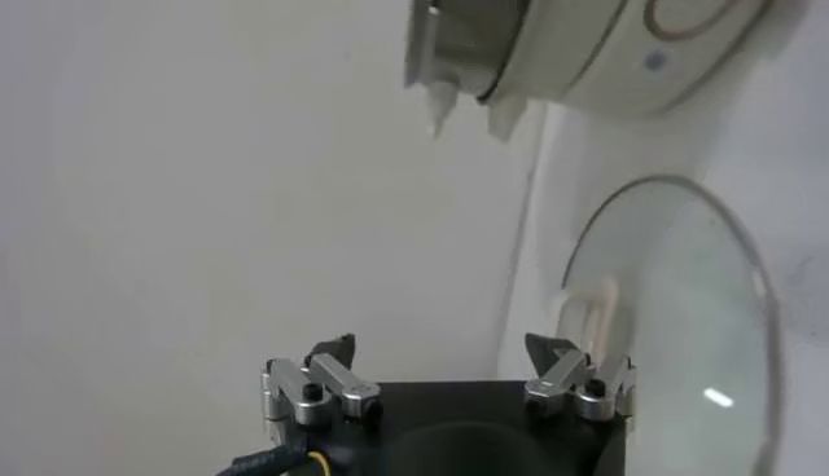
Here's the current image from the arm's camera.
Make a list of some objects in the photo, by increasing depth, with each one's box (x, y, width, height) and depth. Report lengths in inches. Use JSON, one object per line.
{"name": "white electric cooking pot", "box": [405, 0, 364, 138], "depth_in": 11.3}
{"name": "glass pot lid", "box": [562, 176, 222, 300], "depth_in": 11.3}

